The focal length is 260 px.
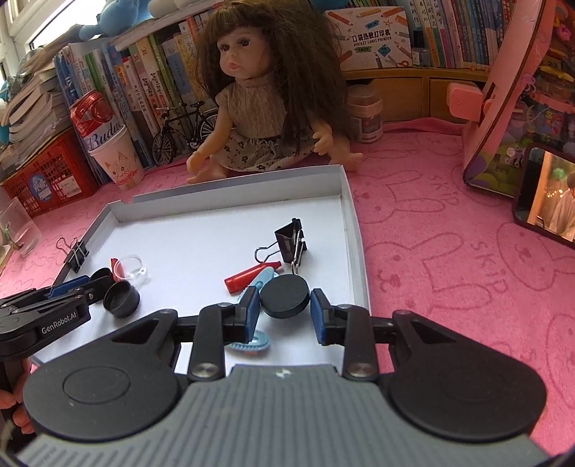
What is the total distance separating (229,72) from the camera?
0.886 feet

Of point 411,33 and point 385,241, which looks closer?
point 385,241

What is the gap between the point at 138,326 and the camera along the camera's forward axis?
74mm

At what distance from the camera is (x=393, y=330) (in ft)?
0.274

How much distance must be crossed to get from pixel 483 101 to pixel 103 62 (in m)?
0.563

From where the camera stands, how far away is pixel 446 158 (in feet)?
0.917

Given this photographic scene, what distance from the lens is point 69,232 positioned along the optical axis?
13.90 inches

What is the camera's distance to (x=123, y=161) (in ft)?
1.218

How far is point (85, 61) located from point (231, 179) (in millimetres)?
387

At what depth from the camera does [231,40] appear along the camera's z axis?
0.237m

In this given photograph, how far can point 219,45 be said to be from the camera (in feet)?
0.825

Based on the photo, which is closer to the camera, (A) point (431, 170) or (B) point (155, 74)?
(A) point (431, 170)

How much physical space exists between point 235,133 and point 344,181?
18.3 centimetres

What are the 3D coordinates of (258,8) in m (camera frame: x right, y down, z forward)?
(-0.027, -0.225, 0.203)

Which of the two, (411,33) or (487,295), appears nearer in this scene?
(487,295)

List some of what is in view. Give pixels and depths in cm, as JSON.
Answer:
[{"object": "flat black round lid", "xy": [284, 297], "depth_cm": 14.7}, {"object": "binder clip", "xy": [289, 243], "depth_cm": 18.7}, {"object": "cup", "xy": [121, 299], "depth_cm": 20.1}]

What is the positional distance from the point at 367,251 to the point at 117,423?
20.1cm

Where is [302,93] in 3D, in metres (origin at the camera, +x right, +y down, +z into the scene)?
(0.020, -0.150, 0.270)
